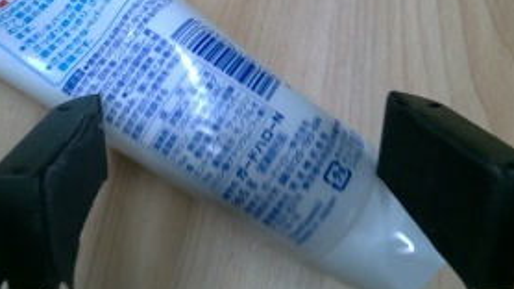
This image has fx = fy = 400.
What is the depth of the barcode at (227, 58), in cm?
11.3
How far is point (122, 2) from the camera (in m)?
0.115
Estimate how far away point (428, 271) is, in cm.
9.9
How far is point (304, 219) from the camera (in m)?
0.112
